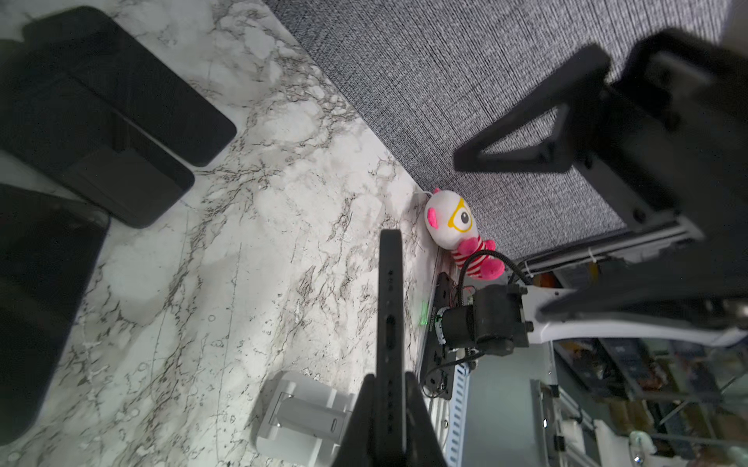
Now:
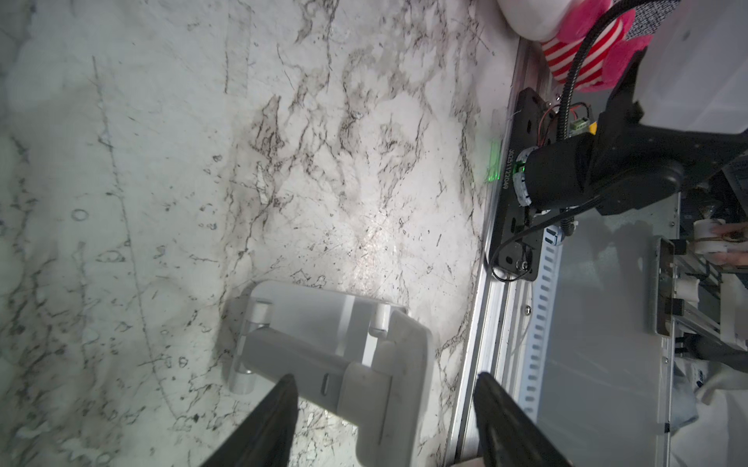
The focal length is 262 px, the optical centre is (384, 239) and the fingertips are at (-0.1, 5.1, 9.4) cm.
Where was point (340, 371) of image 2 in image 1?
[342, 417]
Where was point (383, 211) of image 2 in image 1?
[358, 336]
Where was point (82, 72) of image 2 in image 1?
[235, 249]
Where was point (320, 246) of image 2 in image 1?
[320, 353]
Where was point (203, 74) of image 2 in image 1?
[283, 253]
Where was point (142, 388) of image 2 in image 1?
[207, 434]
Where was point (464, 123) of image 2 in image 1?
[407, 288]
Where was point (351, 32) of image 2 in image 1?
[353, 237]
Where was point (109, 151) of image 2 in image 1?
[234, 286]
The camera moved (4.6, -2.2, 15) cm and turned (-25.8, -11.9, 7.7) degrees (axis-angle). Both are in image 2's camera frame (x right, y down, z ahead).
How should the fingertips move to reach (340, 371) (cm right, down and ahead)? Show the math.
Same point in image 1: (342, 417)
Lens distortion: small, but non-square pixels can throw off triangulation
Depth ≈ 10.9 cm
Right of the camera ≈ -1.8 cm
Down from the camera ≈ 5.1 cm
From the fingertips = (right, down, depth) - fingertips = (-1.8, 5.1, 10.9) - (-0.1, 5.1, 9.4) = (-1.7, 0.0, 1.5) cm
Between the fingers? maybe
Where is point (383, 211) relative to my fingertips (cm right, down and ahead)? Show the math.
Same point in image 1: (358, 336)
Lens distortion: small
Without the rotation = (358, 336) rotated by (25.8, 11.9, -7.7) degrees = (418, 213)
Disparity in x = 418 - 383 = 35 px
Pixels from centre = 418 - 384 = 34 px
Depth = (focal length · move right - pixels from centre · move ahead) / disparity = (262 · 4.6 - 34 · 15) / 35 = (1205.2 - 510) / 35 = 695.2 / 35 = 19.9 cm
Right of the camera ≈ 0.0 cm
Down from the camera ≈ -2.0 cm
From the fingertips = (right, down, depth) - fingertips = (0.0, -2.0, 19.9) - (-0.1, 5.1, 9.4) = (0.1, -7.1, 10.5) cm
Between the fingers? no
